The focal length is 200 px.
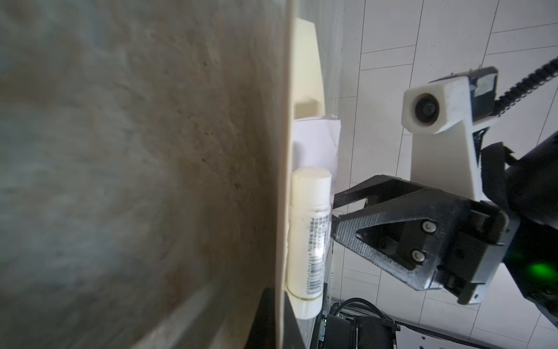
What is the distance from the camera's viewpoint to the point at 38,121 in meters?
0.034

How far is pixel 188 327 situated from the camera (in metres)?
0.071

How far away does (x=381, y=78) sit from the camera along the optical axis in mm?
520

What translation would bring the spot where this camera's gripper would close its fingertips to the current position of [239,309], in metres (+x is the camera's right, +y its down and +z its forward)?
(-0.015, 0.011, 0.011)

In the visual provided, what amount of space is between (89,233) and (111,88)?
30 mm

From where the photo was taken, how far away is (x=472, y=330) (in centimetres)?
62.7

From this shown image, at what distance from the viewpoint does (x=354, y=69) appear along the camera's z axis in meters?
0.537

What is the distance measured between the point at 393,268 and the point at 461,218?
0.177ft

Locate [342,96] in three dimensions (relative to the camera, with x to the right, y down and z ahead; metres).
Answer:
(0.215, -0.245, 0.568)

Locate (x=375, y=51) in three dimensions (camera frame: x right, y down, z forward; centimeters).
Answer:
(27.8, -33.0, 50.8)

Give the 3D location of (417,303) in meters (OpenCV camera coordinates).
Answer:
(0.512, 0.376, 0.670)

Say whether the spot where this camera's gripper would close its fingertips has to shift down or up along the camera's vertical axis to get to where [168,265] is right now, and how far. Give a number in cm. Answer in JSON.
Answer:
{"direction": "up", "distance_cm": 2.8}

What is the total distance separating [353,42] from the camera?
52.1cm

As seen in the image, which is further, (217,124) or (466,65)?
(466,65)

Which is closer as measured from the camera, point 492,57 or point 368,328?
point 368,328

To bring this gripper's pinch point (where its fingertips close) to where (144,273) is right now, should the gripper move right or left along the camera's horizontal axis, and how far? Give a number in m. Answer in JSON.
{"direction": "left", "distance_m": 0.034}

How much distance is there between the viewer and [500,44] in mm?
421

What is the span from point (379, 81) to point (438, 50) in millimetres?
127

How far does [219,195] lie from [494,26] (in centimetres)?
68.5

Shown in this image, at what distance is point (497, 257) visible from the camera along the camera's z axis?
0.400 ft

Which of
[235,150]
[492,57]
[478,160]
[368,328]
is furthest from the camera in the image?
[492,57]

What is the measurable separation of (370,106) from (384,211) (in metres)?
0.521

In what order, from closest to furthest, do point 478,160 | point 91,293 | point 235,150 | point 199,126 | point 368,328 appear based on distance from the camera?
point 91,293 < point 199,126 < point 235,150 < point 478,160 < point 368,328

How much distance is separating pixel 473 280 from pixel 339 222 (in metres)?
0.092

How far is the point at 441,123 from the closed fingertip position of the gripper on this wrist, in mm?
150

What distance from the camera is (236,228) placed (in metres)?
0.094

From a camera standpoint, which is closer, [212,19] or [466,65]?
[212,19]
